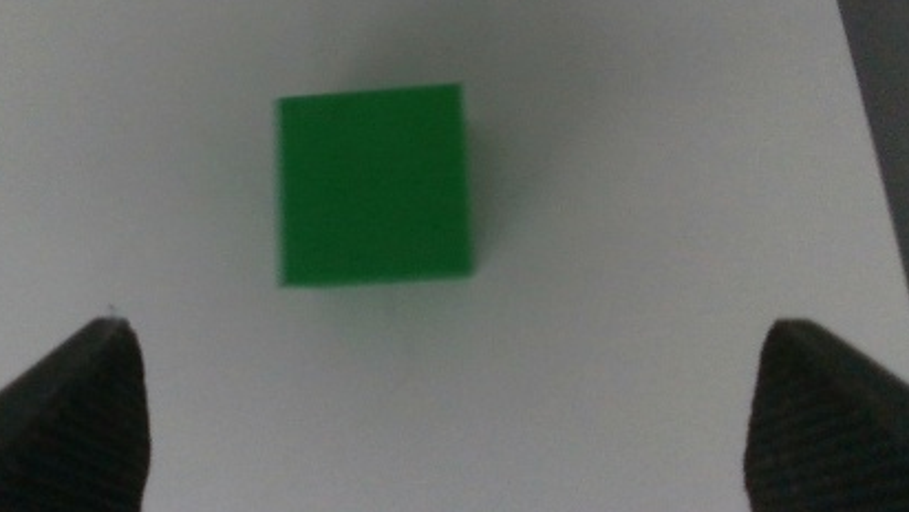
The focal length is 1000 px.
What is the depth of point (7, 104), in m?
0.32
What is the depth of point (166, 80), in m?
0.32
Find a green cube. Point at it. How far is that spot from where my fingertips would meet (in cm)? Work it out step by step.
Where the fingertips would meet: pixel (448, 398), depth: about 11.9 cm
Green cube: pixel (376, 199), depth: about 25.9 cm
Forward = object depth - fingertip depth = 25.9 - 11.9 = 14.0 cm
Right of the fingertips: about -1.1 cm
Down from the fingertips: about -1.4 cm
Straight-line distance = sqrt(forward^2 + right^2 + down^2) = sqrt(14.0^2 + (-1.1)^2 + (-1.4)^2) = 14.1 cm
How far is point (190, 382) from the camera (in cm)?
30.2
